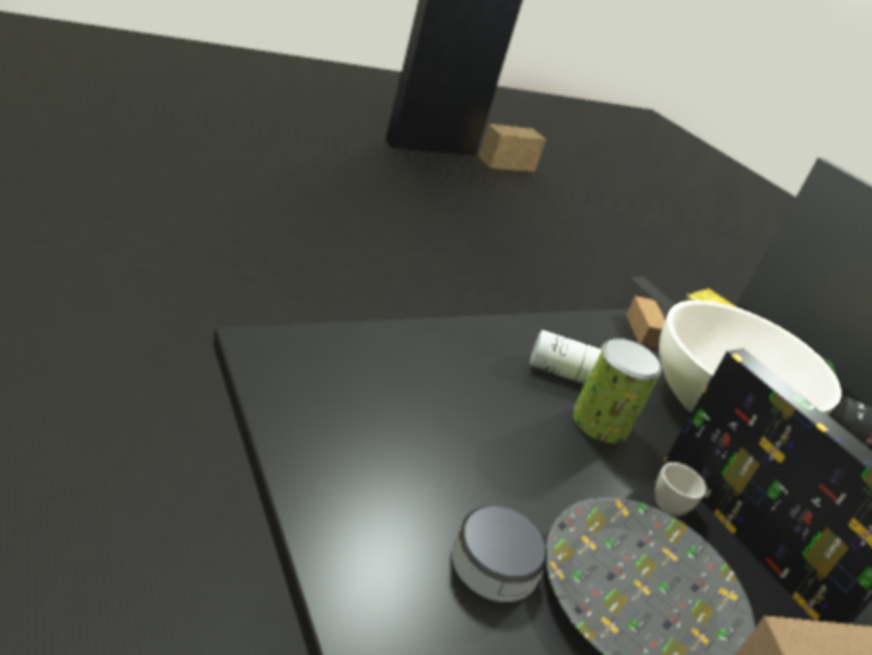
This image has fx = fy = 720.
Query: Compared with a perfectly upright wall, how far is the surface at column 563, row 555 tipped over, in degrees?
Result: 67
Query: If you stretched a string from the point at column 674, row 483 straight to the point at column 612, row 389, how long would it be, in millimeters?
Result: 127
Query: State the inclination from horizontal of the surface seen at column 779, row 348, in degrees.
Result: 82
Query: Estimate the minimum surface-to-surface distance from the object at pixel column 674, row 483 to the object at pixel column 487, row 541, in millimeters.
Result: 181
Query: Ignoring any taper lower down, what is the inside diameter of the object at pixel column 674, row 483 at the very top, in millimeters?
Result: 47
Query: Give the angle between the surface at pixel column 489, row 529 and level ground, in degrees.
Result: 0
